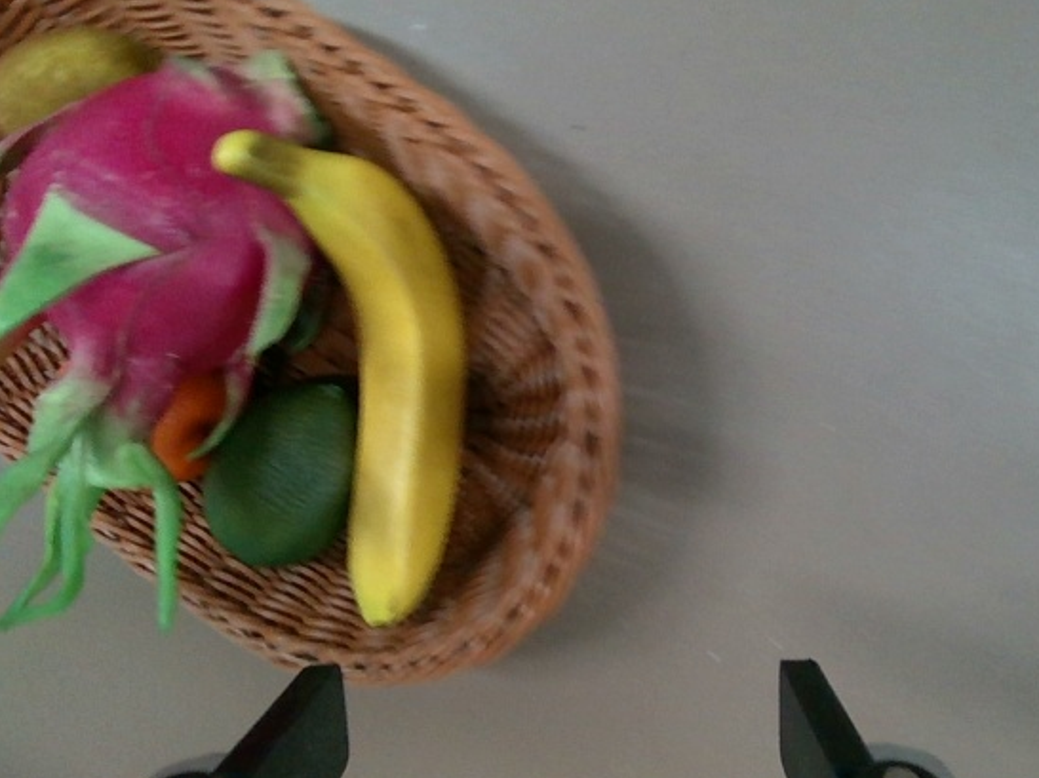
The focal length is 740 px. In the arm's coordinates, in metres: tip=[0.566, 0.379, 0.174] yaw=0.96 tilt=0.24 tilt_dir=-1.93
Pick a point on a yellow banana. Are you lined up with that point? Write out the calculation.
Yellow banana: at (360, 215)
Going straight down, the gripper lands at: (676, 474)
Offset right in the image ≈ -0.105 m
Offset up in the image ≈ 0.112 m
Image right, in the arm's axes = (cos(yaw), sin(yaw)) = (cos(0.96), sin(0.96)) = (0.574, 0.819)
Image up, in the arm's axes = (-sin(yaw), cos(yaw)) = (-0.819, 0.574)
Move = offset right × image right + offset up × image up = -0.105 × (0.574, 0.819) + 0.112 × (-0.819, 0.574) = (-0.152, -0.022) m
Goal = tip + move = (0.566, 0.379) + (-0.152, -0.022) = (0.414, 0.357) m
Distance to move = √((-0.152)² + (-0.022)²) = 0.154 m
Lined up (within 0.02 m)? 0.154 ≥ 0.02, so no
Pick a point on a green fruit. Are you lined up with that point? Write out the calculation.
Green fruit: at (278, 478)
Going straight down, the gripper lands at: (676, 474)
Offset right in the image ≈ -0.150 m
Offset up in the image ≈ 0.011 m
Image right, in the arm's axes = (cos(yaw), sin(yaw)) = (cos(0.96), sin(0.96)) = (0.574, 0.819)
Image up, in the arm's axes = (-sin(yaw), cos(yaw)) = (-0.819, 0.574)
Move = offset right × image right + offset up × image up = -0.150 × (0.574, 0.819) + 0.011 × (-0.819, 0.574) = (-0.095, -0.117) m
Goal = tip + move = (0.566, 0.379) + (-0.095, -0.117) = (0.471, 0.262) m
Distance to move = √((-0.095)² + (-0.117)²) = 0.151 m
Lined up (within 0.02 m)? 0.151 ≥ 0.02, so no
